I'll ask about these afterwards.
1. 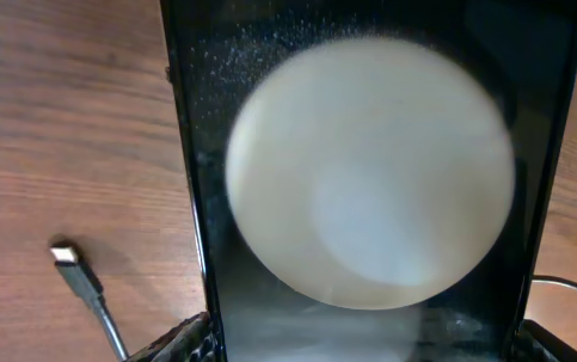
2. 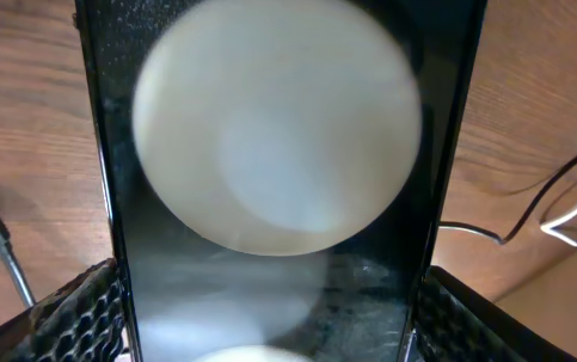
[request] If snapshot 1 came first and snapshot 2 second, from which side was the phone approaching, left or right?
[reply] Right
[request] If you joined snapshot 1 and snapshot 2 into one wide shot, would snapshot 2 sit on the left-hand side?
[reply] No
